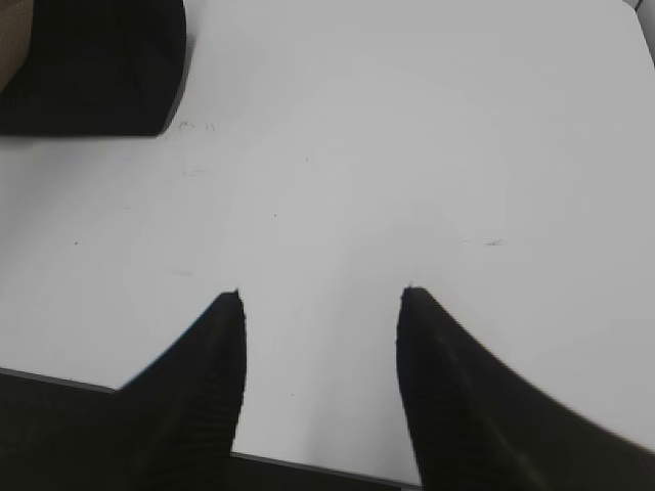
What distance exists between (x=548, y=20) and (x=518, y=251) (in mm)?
314

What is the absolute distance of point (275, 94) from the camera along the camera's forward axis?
48.7 centimetres

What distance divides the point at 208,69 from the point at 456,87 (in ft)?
0.814

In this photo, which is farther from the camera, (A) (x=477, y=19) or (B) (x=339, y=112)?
(A) (x=477, y=19)

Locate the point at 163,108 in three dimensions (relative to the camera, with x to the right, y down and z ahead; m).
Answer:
(-0.148, -0.105, 0.449)

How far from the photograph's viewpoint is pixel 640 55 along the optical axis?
0.529 m

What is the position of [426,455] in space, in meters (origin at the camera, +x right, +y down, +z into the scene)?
(0.019, 0.045, 0.099)

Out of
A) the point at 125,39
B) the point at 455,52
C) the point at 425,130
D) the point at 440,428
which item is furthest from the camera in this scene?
the point at 455,52

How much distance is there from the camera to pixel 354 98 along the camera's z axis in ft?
1.590

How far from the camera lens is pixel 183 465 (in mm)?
69

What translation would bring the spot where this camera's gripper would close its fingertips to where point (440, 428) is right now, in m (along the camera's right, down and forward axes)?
(0.021, 0.010, -0.032)

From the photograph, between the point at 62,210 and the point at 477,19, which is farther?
the point at 477,19

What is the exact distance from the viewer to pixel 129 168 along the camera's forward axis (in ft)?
1.418

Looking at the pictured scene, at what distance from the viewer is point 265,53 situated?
521 millimetres

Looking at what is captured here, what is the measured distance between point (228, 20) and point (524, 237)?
38.3 cm

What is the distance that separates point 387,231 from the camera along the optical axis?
1.303ft

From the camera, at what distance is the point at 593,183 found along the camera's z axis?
430 millimetres

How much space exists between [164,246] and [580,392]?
310 millimetres

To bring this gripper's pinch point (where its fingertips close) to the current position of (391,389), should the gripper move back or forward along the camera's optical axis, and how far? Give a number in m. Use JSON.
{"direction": "forward", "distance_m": 0.206}

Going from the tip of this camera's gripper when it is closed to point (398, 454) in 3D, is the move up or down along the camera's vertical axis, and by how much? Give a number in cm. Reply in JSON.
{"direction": "down", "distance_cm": 11.2}

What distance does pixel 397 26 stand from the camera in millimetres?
550

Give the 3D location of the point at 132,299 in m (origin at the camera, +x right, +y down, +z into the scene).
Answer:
(-0.141, 0.052, 0.361)

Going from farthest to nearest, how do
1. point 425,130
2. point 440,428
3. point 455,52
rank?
point 455,52
point 425,130
point 440,428

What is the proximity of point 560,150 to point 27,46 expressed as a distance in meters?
0.447

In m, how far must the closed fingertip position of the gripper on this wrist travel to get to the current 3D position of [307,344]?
0.230

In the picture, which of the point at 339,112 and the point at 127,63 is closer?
the point at 127,63
